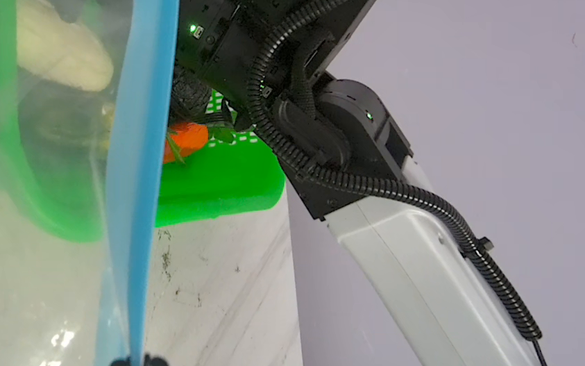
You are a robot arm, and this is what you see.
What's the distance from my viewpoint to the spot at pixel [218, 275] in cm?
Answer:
Around 57.2 cm.
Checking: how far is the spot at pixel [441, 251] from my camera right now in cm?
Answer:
Around 31.8 cm.
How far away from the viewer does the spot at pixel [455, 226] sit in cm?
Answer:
Around 33.1 cm.
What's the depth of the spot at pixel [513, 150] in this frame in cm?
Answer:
Around 77.4 cm.
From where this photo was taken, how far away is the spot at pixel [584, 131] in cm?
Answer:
Around 75.0 cm.
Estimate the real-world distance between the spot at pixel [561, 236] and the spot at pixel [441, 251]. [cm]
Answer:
Around 50.8 cm.
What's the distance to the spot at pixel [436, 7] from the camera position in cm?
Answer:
Around 79.5 cm.
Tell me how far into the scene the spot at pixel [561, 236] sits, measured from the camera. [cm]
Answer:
Around 76.1 cm.
